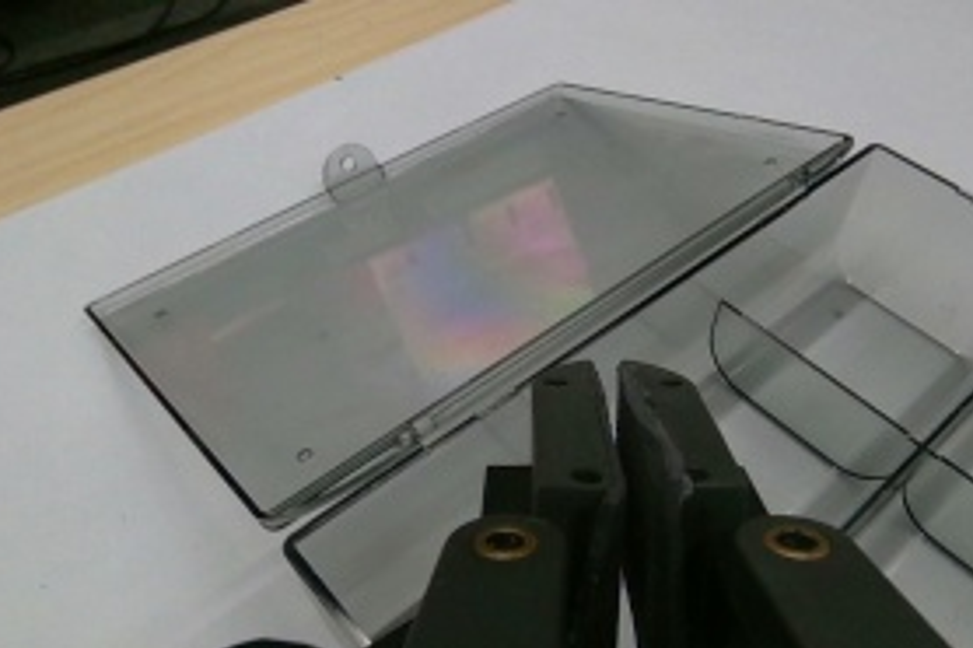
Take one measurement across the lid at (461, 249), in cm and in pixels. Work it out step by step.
Real size ≈ 18.0 cm
Edge pixels: (184, 422), (686, 109)
Apparent size = √((686 − 184)² + (422 − 109)²) = 592 px
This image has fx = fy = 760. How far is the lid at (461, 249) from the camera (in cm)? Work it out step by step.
Depth = focal length × real size / apparent size = 760 × 18.0 / 592 = 23.1 cm
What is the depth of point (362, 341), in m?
0.212
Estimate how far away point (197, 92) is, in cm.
32.2
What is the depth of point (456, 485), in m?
0.163
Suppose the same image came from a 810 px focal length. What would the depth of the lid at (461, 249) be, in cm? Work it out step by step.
Depth = focal length × real size / apparent size = 810 × 18.0 / 592 = 24.6 cm
